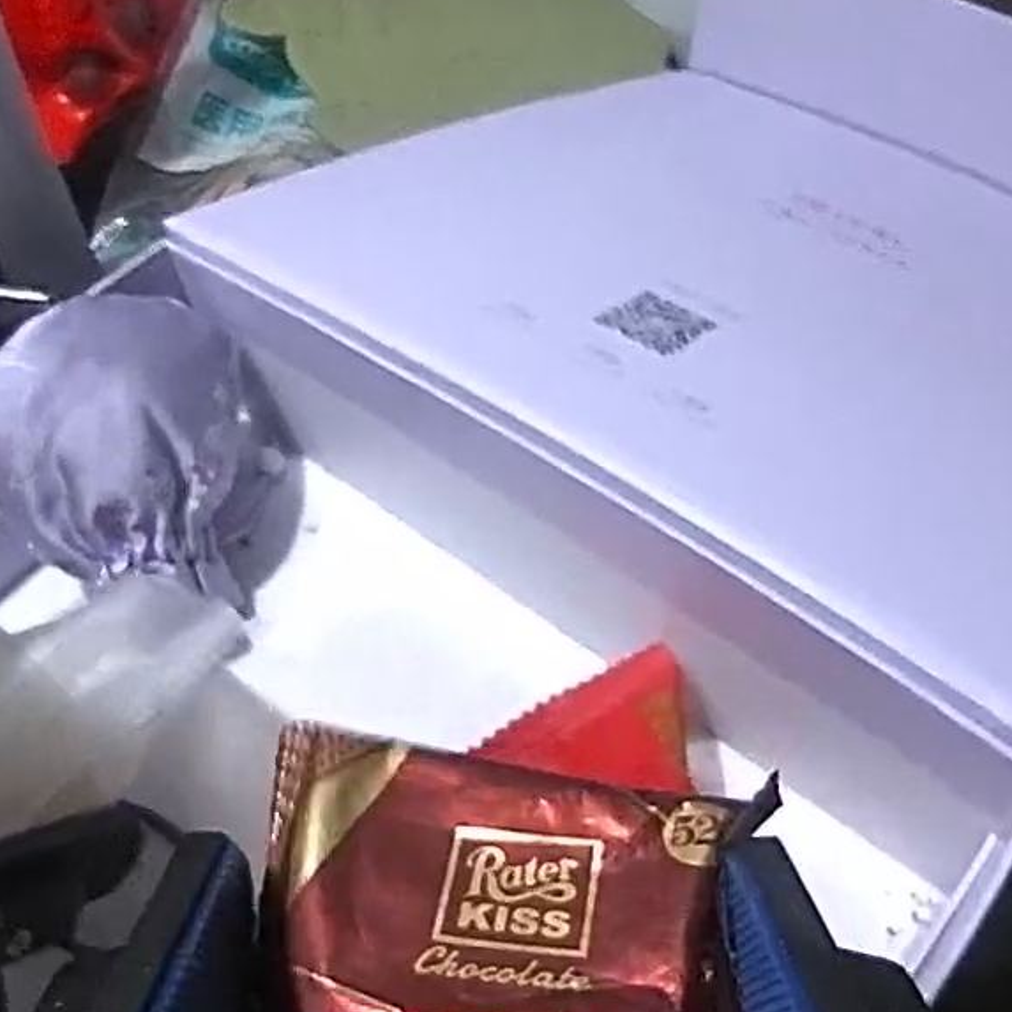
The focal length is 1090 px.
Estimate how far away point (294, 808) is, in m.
0.12
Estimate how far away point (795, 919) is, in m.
0.10
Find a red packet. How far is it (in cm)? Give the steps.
Location: (610, 716)
Edges: (516, 718), (691, 718)
Span in the image = 691 - 516 = 175 px
Physical span: about 3.1 cm
Depth = focal length * physical span / span in the image = 1090 * 3.1 / 175 = 19.3 cm
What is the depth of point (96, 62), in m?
0.27
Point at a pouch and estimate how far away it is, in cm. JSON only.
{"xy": [136, 461], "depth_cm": 21.2}
